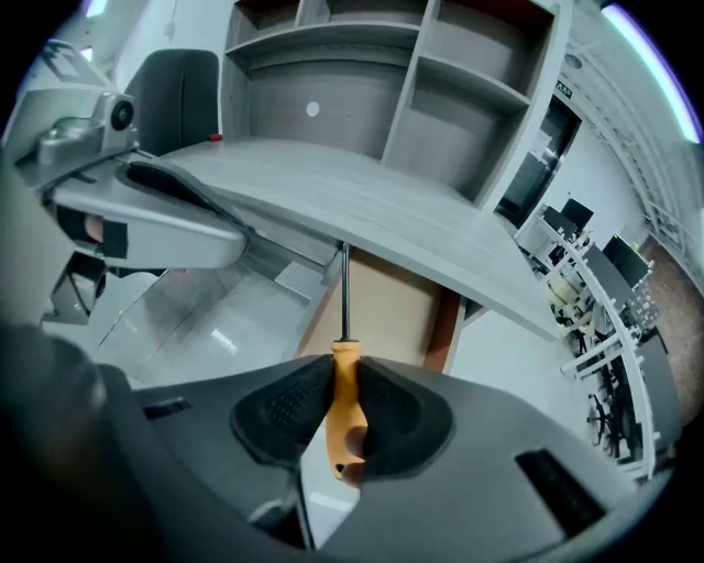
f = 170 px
Find the open drawer. Give the pixel, then the depth in cm. If something is missing from the image, reply 'N/A'. -> (380, 313), 26cm
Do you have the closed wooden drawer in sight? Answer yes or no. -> no
What's the camera depth reading for the screwdriver? Round it. If something is missing from the image, reply 'N/A'. -> ~10cm
Where along the depth axis is point (234, 185), counting from the camera? Round it. -> ~17cm
From where this photo was taken, how far away is point (306, 207)? Round it. -> ~16cm
